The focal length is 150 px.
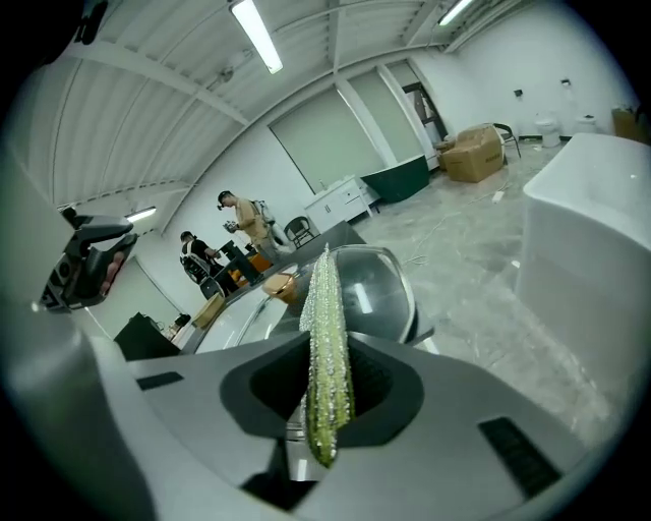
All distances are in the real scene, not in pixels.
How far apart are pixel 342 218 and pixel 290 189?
1.275 meters

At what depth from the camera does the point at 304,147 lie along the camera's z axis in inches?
104.25

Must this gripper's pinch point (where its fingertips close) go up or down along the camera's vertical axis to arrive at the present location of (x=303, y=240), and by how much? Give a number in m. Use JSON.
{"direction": "up", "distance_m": 0.409}

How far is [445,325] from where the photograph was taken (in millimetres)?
695

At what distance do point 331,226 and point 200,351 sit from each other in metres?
2.557

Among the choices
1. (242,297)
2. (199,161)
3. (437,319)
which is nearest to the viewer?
(242,297)

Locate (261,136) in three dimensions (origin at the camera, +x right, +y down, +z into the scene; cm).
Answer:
(-128.2, -242.5, 249.5)

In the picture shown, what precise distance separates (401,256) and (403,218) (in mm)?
845

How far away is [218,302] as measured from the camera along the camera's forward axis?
0.585 meters

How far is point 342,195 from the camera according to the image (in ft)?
8.178

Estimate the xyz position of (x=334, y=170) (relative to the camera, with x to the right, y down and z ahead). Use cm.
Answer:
(17.6, -174.7, 285.2)

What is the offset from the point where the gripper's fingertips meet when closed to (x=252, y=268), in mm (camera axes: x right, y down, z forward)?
(-271, -10, 447)

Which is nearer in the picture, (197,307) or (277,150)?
(277,150)

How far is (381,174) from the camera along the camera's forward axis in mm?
2193

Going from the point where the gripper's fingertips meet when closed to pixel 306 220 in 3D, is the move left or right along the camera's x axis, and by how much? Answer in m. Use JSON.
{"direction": "left", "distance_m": 0.362}

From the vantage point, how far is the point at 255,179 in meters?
2.854

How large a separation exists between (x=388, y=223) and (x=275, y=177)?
93.75 inches

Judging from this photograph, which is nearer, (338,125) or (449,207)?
(449,207)

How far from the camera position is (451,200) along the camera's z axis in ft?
5.050

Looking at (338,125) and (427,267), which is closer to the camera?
(427,267)

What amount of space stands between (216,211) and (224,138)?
1612 millimetres

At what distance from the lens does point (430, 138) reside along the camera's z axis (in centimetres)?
254.4

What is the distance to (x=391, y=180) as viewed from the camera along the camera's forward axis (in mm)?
2225

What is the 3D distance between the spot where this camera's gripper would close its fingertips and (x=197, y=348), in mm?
584

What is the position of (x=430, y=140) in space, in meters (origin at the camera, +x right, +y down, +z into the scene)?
(2.218, -2.443, 2.379)

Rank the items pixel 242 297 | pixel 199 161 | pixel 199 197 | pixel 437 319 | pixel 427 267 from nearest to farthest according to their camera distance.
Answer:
pixel 242 297 < pixel 437 319 < pixel 427 267 < pixel 199 161 < pixel 199 197

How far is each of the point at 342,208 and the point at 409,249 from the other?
60.31 inches
